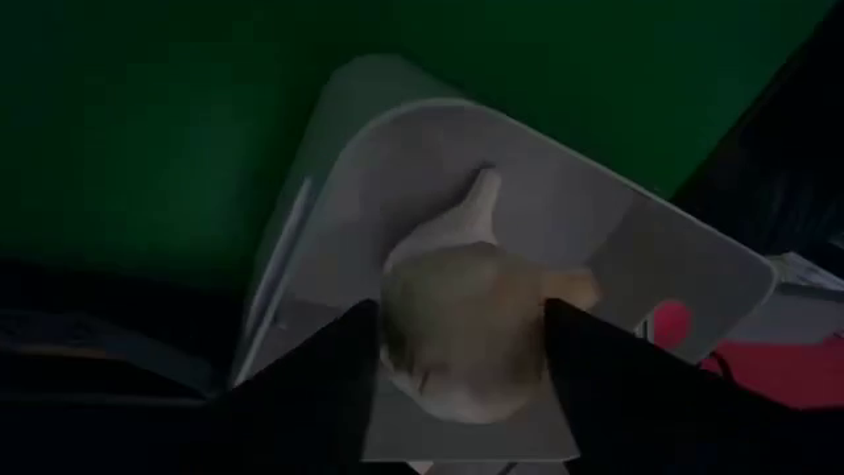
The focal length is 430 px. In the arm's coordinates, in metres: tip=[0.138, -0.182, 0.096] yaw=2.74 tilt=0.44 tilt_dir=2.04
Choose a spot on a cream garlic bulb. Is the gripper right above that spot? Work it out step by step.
Cream garlic bulb: pixel (464, 331)
Going straight down, the gripper lands at: (464, 315)
Gap right in the image ≈ -0.004 m
Gap up in the image ≈ 0.004 m
Image right, in the arm's axes = (cos(yaw), sin(yaw)) = (cos(2.74), sin(2.74)) = (-0.920, 0.391)
Image up, in the arm's axes = (-sin(yaw), cos(yaw)) = (-0.391, -0.920)
Move = gap right · image right + gap up · image up = -0.004 · (-0.920, 0.391) + 0.004 · (-0.391, -0.920) = (0.002, -0.005) m
Goal = tip + move = (0.138, -0.182) + (0.002, -0.005) = (0.140, -0.187) m
Distance to move = √(0.002² + (-0.005)²) = 0.005 m
Lined up (within 0.02 m)? 0.005 < 0.02, so yes
